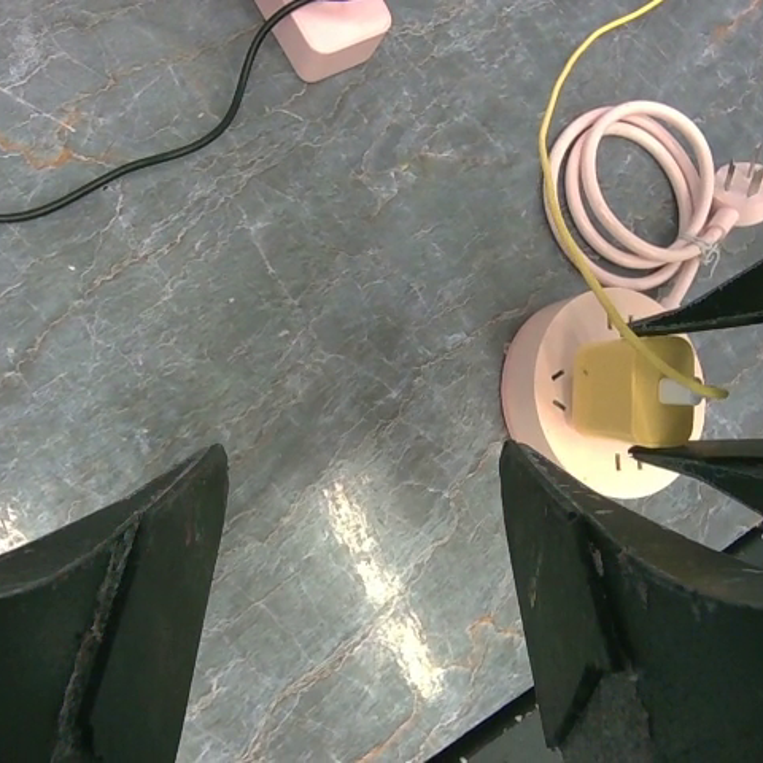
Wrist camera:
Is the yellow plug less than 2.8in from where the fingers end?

No

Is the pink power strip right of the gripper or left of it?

left

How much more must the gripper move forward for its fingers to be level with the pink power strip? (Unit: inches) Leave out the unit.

7.8

